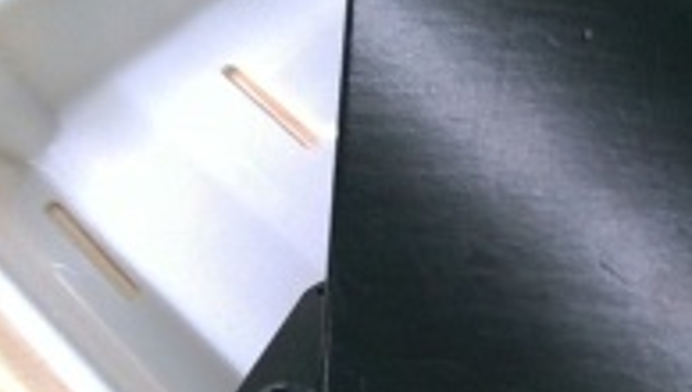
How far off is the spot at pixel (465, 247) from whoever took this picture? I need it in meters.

The camera is 0.072 m from the spot at pixel (465, 247).

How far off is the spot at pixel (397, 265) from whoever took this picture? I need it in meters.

The camera is 0.073 m from the spot at pixel (397, 265).

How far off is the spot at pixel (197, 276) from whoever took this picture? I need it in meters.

The camera is 0.192 m from the spot at pixel (197, 276).

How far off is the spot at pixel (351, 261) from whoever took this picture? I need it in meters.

The camera is 0.074 m from the spot at pixel (351, 261).

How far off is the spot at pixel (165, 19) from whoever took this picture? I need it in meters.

The camera is 0.220 m from the spot at pixel (165, 19).

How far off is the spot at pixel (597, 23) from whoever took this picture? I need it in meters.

The camera is 0.079 m from the spot at pixel (597, 23).

